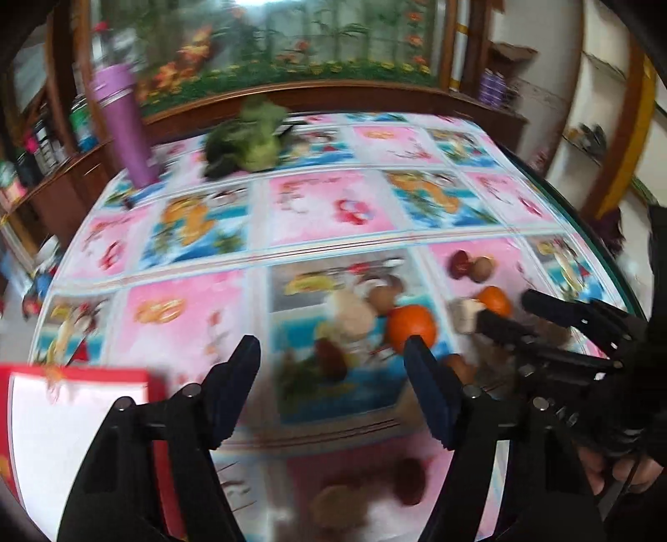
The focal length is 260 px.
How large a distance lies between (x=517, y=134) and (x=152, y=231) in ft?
5.838

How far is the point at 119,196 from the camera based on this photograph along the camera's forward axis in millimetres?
299

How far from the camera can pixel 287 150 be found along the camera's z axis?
0.359 m

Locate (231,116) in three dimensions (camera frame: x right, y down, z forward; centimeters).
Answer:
(-43.9, -69.9, 91.3)

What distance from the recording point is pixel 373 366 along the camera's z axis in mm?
159

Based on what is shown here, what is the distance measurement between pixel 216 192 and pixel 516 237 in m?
0.369

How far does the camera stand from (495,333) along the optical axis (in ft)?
0.435

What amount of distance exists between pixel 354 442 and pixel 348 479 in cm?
2.4

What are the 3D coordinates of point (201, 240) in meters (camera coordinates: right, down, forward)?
(-0.128, -0.034, 0.232)

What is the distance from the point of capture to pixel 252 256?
21.8 centimetres

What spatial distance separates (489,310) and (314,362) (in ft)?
0.397

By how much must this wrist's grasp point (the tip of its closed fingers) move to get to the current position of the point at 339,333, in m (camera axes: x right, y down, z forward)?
(0.006, 0.006, 0.043)

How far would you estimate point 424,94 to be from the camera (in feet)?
3.274

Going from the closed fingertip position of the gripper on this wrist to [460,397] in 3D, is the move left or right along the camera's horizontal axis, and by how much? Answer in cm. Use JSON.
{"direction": "right", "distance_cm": 4.4}

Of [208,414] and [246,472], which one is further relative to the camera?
[246,472]

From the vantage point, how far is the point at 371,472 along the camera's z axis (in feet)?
0.374

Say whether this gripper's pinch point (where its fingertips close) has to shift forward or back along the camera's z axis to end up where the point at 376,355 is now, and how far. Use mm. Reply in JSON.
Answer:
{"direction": "forward", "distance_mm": 33}

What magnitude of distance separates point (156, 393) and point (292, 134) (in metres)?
0.413

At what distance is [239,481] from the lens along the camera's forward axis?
0.352ft

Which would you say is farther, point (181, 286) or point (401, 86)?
point (401, 86)

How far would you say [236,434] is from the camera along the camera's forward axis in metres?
0.127

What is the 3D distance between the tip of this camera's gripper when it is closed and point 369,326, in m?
0.042

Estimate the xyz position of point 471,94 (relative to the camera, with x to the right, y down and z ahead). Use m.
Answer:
(0.824, -1.055, 1.056)

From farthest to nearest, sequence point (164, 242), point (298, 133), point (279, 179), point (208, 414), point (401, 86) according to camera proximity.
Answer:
1. point (401, 86)
2. point (298, 133)
3. point (279, 179)
4. point (164, 242)
5. point (208, 414)

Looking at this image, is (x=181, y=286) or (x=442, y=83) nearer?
(x=181, y=286)

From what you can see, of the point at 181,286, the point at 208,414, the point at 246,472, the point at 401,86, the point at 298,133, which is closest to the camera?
the point at 208,414

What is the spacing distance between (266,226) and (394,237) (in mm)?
123
